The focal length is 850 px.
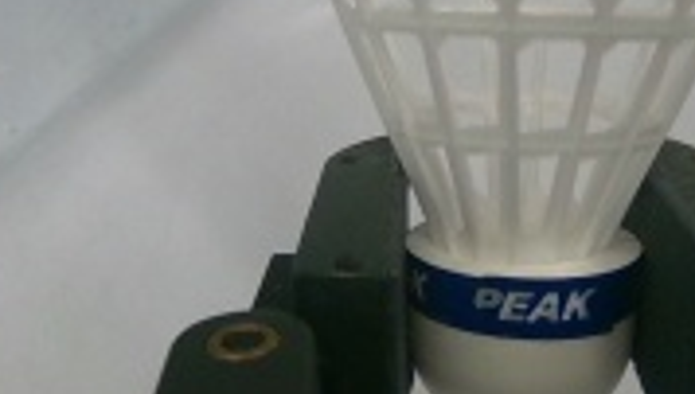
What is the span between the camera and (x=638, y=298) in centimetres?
9.3

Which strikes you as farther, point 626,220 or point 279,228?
point 279,228

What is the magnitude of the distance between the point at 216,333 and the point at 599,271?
3.9 cm

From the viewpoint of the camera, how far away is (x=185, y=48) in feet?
0.86

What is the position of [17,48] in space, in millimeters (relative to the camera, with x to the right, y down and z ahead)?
(-99, -45, 273)

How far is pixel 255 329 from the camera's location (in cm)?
7.7

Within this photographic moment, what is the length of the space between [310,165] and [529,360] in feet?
0.52

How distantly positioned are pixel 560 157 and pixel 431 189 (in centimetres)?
1.4

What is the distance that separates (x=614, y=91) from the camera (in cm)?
7.6

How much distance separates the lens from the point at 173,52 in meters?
0.26

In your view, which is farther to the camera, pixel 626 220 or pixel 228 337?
pixel 626 220

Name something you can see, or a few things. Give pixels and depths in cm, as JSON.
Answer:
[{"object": "shuttlecock", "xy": [525, 52], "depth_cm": 7.4}]

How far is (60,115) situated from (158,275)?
0.06m

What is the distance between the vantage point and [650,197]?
0.304 ft

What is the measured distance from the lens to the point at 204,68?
258 millimetres

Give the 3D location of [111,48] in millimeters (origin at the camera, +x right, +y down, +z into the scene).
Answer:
(-69, -44, 266)

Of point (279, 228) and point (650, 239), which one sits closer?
point (650, 239)

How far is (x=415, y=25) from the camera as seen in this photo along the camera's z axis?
0.08 metres
